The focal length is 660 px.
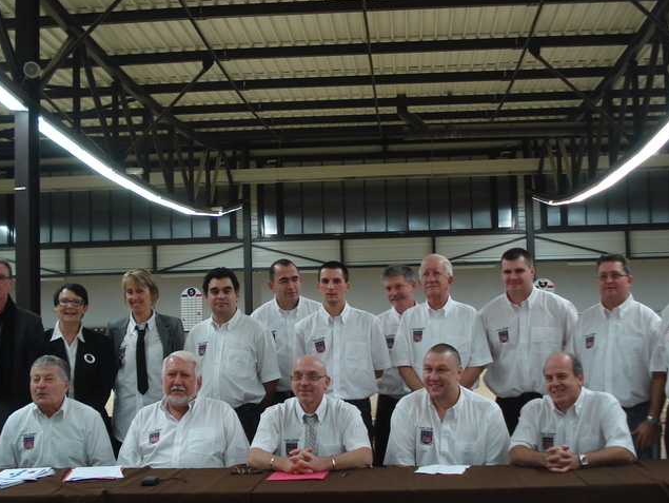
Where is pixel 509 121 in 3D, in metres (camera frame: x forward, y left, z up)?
(14.25, -3.75, 2.79)

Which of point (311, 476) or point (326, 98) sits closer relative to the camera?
point (311, 476)

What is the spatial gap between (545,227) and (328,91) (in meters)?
8.47

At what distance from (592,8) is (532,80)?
10.2 ft

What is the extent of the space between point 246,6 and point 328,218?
1035 centimetres

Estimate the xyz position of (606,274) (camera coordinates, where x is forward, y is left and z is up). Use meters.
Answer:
(4.52, -1.83, -0.15)

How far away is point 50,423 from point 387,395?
7.86 feet

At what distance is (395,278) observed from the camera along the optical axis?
5.27 meters

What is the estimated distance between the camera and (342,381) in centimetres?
475

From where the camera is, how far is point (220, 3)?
8.12 m

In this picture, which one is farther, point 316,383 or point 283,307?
point 283,307

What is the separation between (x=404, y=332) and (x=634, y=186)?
15.2 meters

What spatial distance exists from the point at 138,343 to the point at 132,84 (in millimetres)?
6862

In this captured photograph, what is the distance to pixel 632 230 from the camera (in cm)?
1781

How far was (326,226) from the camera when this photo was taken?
713 inches

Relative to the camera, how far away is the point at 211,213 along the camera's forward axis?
1407 centimetres

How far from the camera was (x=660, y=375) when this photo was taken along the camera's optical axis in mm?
4384

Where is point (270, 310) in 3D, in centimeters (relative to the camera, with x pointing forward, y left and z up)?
(554, 54, -49)

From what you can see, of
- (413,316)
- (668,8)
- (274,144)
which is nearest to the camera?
(413,316)

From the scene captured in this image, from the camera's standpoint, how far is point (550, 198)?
44.2 ft

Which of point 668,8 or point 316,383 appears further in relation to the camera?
point 668,8

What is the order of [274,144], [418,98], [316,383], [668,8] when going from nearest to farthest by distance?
1. [316,383]
2. [668,8]
3. [418,98]
4. [274,144]

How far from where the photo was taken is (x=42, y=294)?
63.2 ft
